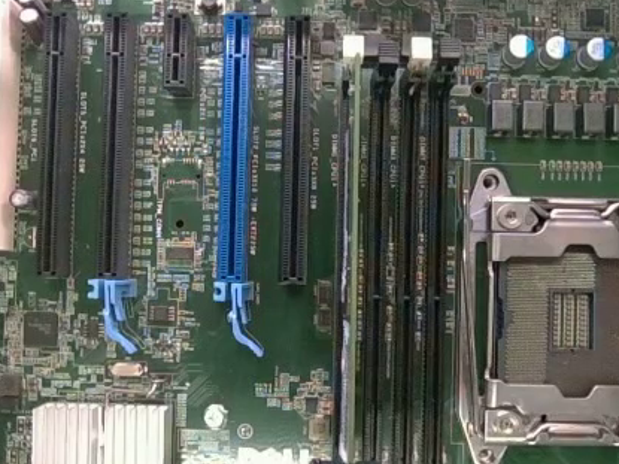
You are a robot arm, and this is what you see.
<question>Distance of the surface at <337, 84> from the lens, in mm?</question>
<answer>Measured from the camera, the surface at <337, 84> is 209mm away.</answer>
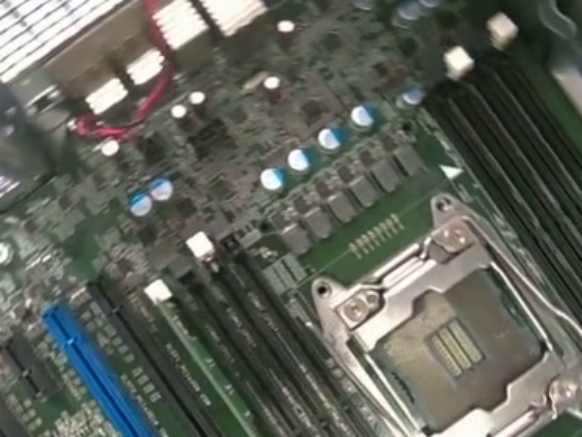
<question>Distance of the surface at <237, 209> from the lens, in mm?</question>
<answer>Measured from the camera, the surface at <237, 209> is 239mm away.</answer>
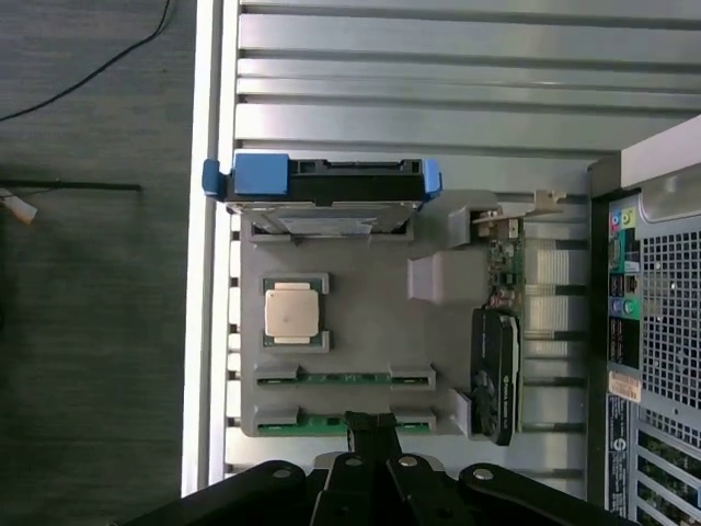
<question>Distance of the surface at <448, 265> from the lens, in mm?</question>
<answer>Measured from the camera, the surface at <448, 265> is 228mm away.</answer>
